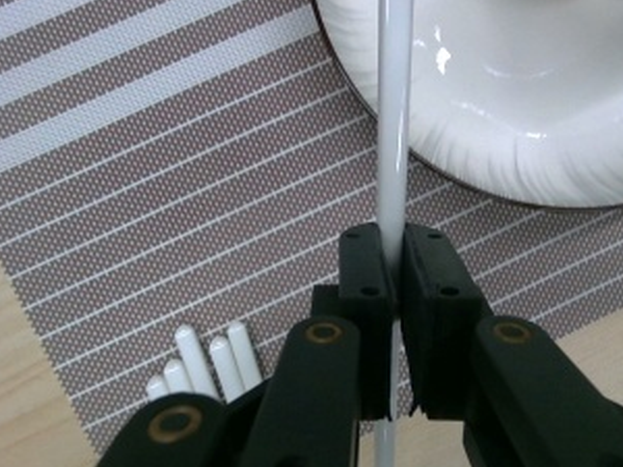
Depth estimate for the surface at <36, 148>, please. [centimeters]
~18.0 centimeters
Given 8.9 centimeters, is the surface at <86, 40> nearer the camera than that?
no
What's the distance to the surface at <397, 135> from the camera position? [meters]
~0.091 meters
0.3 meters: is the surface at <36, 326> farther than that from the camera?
no
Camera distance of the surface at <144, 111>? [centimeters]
~17.8 centimeters
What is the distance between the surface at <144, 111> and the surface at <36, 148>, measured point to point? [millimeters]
~43 millimeters
